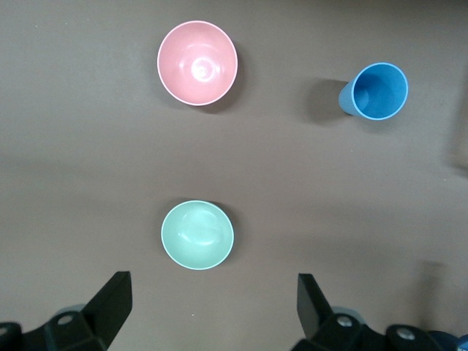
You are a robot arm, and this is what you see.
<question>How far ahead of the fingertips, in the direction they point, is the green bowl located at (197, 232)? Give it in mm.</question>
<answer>405 millimeters</answer>
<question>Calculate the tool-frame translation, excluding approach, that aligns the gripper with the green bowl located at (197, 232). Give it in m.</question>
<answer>0.063 meters left and 0.101 meters down</answer>
